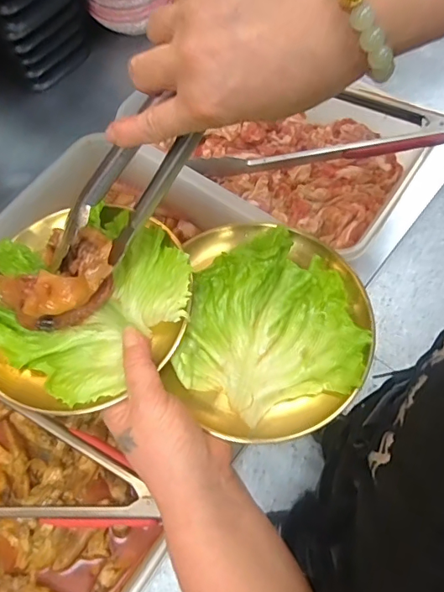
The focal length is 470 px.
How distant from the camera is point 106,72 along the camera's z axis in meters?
0.700

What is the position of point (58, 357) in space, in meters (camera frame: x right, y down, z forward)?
(-0.117, 0.044, 0.337)

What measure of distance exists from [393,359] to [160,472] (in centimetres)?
112.0

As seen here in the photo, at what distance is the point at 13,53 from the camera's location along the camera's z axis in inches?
23.58

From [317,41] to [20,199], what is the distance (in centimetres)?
37.6

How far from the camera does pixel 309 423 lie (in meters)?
0.326

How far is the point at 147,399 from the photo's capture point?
0.295m

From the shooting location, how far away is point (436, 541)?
0.213m

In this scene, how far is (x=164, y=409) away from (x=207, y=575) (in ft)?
0.302

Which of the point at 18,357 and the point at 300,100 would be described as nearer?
the point at 300,100

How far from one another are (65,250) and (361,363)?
23.2cm

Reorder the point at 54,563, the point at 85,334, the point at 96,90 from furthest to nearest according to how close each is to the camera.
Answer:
the point at 96,90, the point at 54,563, the point at 85,334

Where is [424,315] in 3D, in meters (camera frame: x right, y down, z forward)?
(0.570, 0.054, 1.351)

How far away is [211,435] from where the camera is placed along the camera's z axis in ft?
1.027

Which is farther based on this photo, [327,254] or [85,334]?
[327,254]

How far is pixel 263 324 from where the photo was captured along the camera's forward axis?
0.347 m

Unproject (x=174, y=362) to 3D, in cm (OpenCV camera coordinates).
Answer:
(-3.4, 4.7, 33.5)

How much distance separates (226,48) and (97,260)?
172mm

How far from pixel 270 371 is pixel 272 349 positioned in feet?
0.056

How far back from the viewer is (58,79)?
0.690 metres

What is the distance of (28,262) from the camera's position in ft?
1.166

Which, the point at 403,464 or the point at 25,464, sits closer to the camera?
the point at 403,464

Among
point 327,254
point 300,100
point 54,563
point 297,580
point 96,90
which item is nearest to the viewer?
point 300,100
